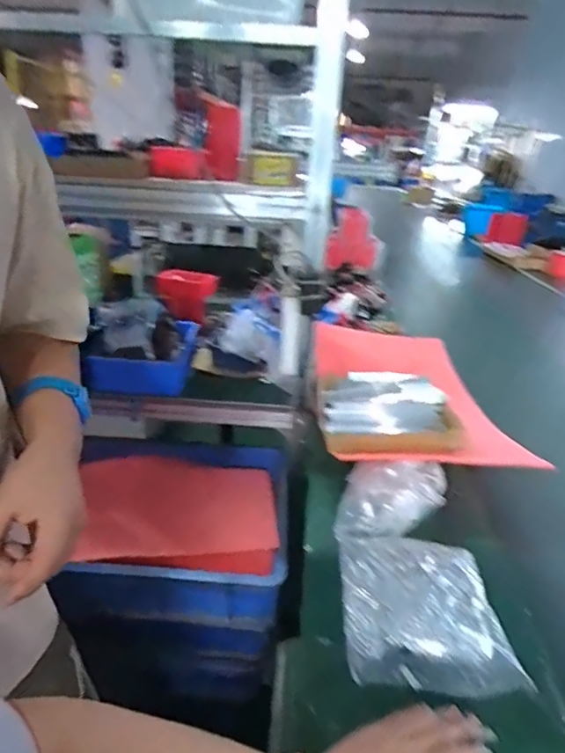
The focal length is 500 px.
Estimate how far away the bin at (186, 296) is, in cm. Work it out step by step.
Edges: (155, 286), (218, 286)
True span ~ 19.5 cm
Apparent span = 218 - 155 = 63 px
Depth = focal length * true span / apparent span = 500 * 19.5 / 63 = 154.8 cm
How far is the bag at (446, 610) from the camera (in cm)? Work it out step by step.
Edges: (349, 671), (526, 672)
True span ~ 22.0 cm
Apparent span = sqrt((526 - 349)**2 + (672 - 671)**2) = 177 px
Depth = focal length * true span / apparent span = 500 * 22.0 / 177 = 62.1 cm
